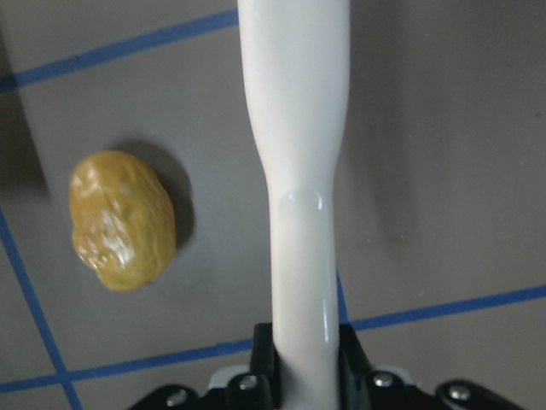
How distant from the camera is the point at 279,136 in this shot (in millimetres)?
151

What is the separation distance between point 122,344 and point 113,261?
0.364 feet

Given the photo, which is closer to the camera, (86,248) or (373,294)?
(86,248)

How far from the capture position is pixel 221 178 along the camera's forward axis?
11.19 inches

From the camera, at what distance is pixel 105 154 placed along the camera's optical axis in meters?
0.251

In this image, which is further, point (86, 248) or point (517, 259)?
point (517, 259)

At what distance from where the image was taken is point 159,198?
26.3cm

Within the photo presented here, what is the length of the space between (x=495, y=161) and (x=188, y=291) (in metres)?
0.242

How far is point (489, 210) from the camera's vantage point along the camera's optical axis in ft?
0.914

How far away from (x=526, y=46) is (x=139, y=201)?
0.873 feet

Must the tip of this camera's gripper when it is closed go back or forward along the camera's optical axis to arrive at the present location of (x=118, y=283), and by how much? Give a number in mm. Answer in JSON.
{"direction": "forward", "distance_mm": 94}

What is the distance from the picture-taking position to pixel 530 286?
0.291m

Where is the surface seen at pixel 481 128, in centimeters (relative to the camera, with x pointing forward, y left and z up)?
(26.5, -13.7, 5.0)

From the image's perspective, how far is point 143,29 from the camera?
261 mm

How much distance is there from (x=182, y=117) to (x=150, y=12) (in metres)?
0.070

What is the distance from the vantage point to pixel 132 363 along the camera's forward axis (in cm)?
32.7

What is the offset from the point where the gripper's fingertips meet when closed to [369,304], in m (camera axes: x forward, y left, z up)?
(0.142, -0.059, -0.018)

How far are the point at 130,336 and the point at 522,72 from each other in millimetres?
346

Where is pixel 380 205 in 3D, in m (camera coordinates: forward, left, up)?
(0.282, -0.073, -0.002)

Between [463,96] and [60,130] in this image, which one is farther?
[60,130]

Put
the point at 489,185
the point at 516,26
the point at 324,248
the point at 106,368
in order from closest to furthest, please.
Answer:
the point at 324,248 → the point at 516,26 → the point at 489,185 → the point at 106,368

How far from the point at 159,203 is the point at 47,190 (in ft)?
0.327

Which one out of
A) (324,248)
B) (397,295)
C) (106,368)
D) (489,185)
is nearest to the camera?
(324,248)

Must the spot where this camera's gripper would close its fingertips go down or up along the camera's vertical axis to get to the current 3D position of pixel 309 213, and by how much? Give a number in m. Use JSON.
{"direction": "up", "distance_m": 0.056}

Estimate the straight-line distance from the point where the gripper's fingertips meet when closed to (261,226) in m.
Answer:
0.140

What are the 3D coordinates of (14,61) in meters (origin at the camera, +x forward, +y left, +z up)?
(0.271, 0.183, 0.097)

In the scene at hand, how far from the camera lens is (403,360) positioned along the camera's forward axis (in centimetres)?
31.2
